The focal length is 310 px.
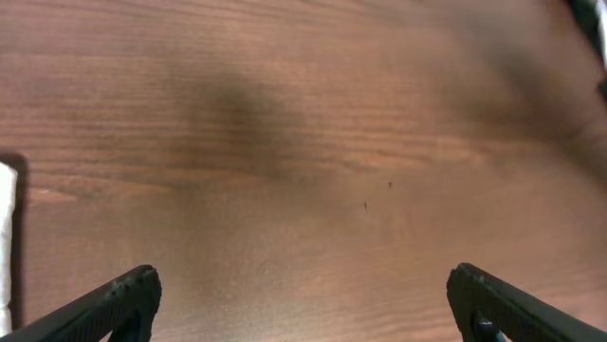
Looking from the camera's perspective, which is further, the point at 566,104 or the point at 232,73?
the point at 566,104

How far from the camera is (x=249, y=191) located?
0.29 meters

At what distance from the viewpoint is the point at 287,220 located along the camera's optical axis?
0.29 m

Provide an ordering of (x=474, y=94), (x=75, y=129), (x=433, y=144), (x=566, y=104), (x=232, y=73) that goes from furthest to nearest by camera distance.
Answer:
(x=566, y=104)
(x=474, y=94)
(x=433, y=144)
(x=232, y=73)
(x=75, y=129)

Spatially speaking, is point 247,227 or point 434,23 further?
point 434,23

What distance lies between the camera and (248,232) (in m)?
0.28

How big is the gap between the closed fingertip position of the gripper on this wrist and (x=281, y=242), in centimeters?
19.0

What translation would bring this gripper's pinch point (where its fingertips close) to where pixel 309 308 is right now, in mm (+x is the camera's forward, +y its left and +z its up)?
(175, -4, -86)

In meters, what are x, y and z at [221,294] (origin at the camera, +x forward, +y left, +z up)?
(0.257, 0.071, -0.102)

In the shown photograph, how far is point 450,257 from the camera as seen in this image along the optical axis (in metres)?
0.32

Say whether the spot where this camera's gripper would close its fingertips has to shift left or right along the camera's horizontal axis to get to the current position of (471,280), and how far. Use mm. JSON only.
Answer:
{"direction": "right", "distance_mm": 47}

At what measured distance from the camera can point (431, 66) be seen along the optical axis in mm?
394

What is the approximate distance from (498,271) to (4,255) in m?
0.44

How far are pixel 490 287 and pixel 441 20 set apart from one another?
1.463ft

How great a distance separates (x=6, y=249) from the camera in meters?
0.22

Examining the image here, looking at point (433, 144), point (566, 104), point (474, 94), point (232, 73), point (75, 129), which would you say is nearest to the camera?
point (75, 129)

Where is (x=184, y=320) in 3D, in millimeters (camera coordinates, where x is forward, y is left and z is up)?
(244, 97, -119)

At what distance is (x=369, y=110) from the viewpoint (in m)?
0.35

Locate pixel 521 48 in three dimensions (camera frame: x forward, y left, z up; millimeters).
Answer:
(449, -317, 180)

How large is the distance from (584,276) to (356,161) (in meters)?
0.30

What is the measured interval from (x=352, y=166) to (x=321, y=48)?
14.6cm

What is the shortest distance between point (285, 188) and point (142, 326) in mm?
215

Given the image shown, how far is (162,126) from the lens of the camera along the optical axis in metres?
0.29

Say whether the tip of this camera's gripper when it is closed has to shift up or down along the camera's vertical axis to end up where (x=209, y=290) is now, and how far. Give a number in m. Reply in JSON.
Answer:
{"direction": "down", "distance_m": 0.065}

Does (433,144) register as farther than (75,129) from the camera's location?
Yes

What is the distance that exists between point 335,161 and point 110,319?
0.26m

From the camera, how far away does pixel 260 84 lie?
0.33m
